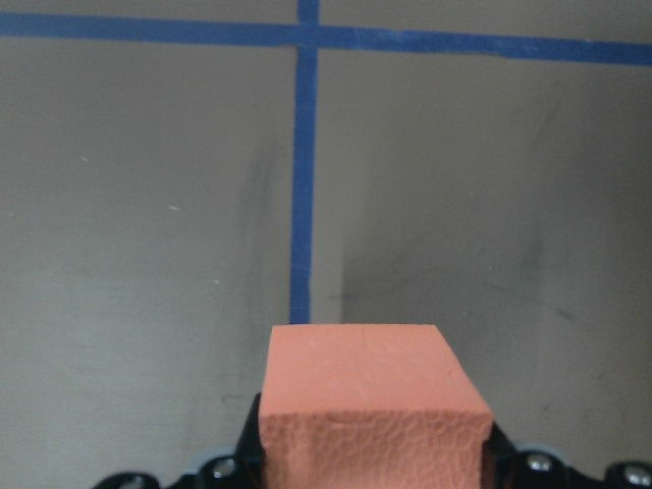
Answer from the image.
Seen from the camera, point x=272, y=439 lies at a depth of 11.3 cm.
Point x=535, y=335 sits 22.9 cm from the camera.
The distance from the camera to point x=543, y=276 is 22.6 cm.
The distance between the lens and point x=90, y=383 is 22.5 cm.
